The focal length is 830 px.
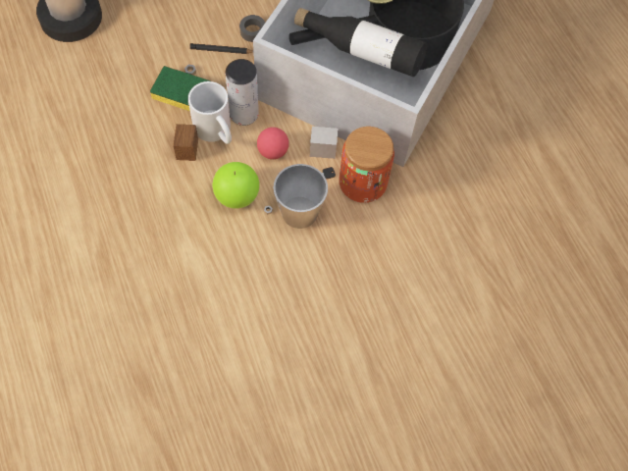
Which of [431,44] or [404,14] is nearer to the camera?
[431,44]

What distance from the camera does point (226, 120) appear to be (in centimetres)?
144.8

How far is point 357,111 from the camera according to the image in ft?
4.57

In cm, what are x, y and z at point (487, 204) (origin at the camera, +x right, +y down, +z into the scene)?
(30.1, -5.4, 144.6)

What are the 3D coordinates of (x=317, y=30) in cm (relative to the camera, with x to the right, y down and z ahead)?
(0.6, -35.4, 143.2)

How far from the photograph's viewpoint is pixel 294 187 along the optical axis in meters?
1.41

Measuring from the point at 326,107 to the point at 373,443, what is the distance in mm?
568

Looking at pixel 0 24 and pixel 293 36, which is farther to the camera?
pixel 0 24

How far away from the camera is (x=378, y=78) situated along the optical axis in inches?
60.93

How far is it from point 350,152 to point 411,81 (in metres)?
0.29

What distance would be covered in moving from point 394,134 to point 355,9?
351 millimetres

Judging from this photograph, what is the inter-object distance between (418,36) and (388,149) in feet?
1.16

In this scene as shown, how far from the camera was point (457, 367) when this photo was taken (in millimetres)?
1320

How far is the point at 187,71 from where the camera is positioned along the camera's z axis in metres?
1.53

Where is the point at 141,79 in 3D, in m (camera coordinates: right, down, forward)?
(-0.321, -0.290, 1.532)

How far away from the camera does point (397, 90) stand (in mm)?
1537

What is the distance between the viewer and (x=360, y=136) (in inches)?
53.17

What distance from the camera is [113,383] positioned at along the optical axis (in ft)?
4.23

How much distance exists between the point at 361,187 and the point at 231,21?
0.46 m

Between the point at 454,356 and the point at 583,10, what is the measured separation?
0.77 meters
